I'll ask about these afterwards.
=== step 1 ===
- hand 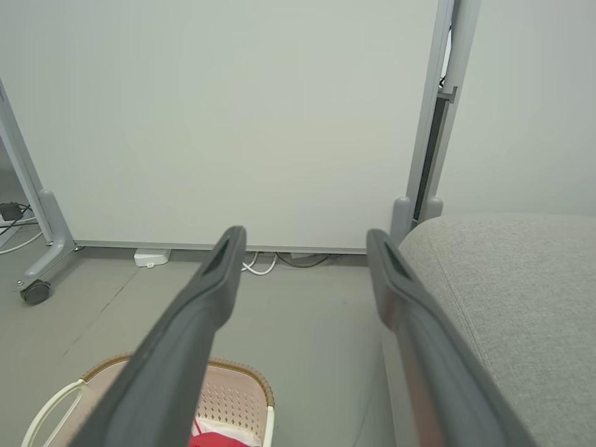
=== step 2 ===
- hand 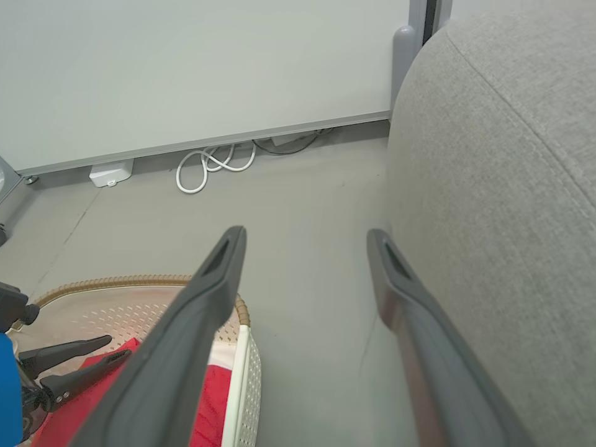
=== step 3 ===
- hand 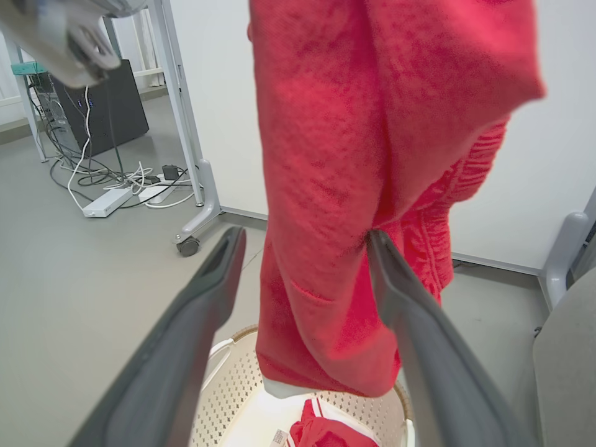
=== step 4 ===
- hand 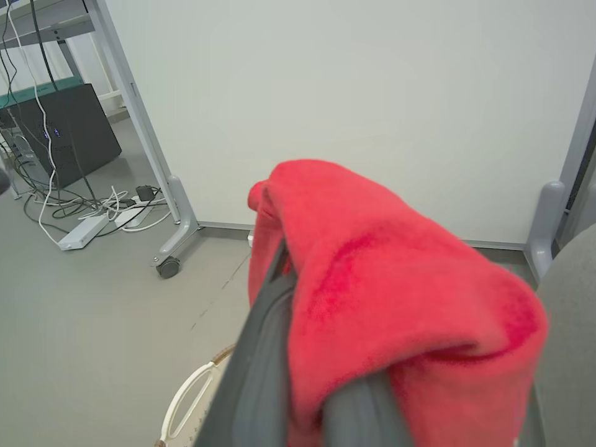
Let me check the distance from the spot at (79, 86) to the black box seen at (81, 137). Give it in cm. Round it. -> 29
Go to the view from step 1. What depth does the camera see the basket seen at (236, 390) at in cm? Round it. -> 46
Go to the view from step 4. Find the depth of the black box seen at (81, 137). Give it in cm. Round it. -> 179
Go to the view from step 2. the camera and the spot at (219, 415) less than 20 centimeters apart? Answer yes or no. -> no
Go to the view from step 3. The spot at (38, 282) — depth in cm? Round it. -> 85
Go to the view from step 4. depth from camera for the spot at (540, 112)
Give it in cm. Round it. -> 51
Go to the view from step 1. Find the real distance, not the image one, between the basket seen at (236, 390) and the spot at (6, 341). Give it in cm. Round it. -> 60
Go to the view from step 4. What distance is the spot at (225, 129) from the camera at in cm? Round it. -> 75
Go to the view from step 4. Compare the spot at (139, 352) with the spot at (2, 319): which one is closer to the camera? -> spot at (139, 352)
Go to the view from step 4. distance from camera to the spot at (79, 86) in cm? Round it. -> 176
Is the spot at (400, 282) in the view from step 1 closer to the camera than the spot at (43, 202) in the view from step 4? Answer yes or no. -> yes
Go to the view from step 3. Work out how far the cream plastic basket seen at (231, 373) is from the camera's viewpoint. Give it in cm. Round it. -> 49
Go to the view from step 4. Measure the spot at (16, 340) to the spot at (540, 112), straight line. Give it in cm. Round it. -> 129
